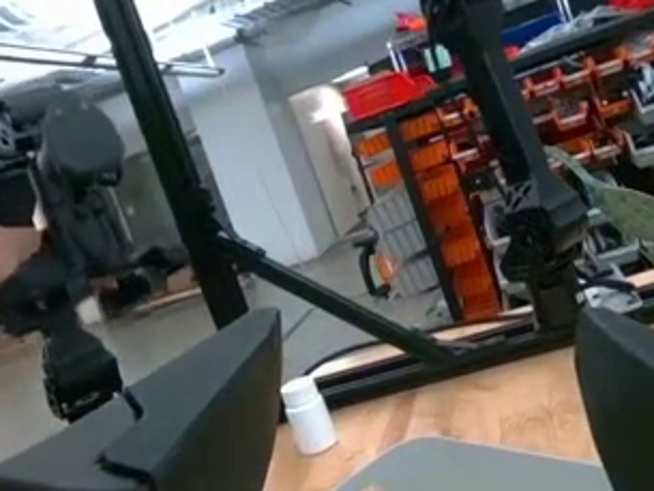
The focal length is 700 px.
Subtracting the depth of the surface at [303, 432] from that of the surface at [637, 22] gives 1.55 meters.
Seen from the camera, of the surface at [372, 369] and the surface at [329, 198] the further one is the surface at [329, 198].
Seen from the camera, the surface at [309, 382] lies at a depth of 0.75 meters.
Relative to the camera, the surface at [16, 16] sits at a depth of 4.66 meters.
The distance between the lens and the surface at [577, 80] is 2.57 meters.
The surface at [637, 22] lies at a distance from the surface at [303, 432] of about 2.13 meters.
